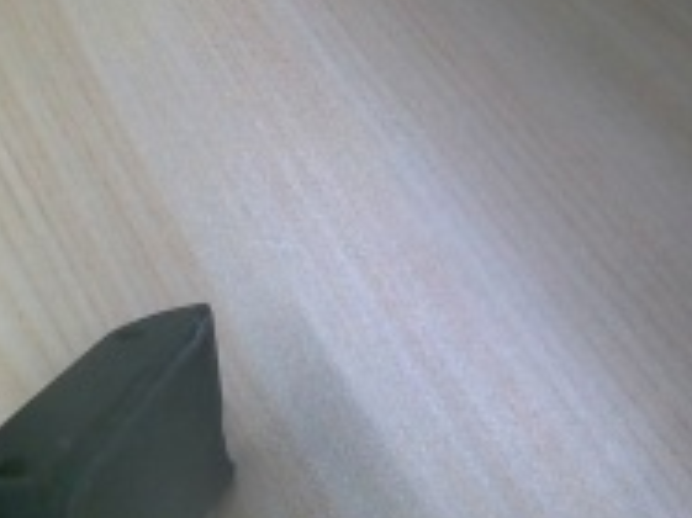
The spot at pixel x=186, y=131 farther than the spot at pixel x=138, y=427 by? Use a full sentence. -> With the spot at pixel x=138, y=427 set to zero depth, the spot at pixel x=186, y=131 sits at 6.4 cm.
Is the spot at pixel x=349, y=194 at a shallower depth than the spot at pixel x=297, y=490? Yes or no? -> No
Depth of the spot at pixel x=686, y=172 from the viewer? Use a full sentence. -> Along the camera's viewing axis, the spot at pixel x=686, y=172 is 11.8 cm out.
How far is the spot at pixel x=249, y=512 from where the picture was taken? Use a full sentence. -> The distance from the camera to the spot at pixel x=249, y=512 comes out to 10.2 cm.
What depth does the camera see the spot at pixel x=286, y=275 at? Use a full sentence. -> Along the camera's viewing axis, the spot at pixel x=286, y=275 is 11.9 cm out.
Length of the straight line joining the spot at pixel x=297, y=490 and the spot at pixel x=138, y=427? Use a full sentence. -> The real-world distance between the spot at pixel x=297, y=490 and the spot at pixel x=138, y=427 is approximately 3.5 cm.
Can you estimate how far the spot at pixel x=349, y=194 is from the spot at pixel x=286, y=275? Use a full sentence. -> The spot at pixel x=286, y=275 and the spot at pixel x=349, y=194 are 1.6 cm apart.
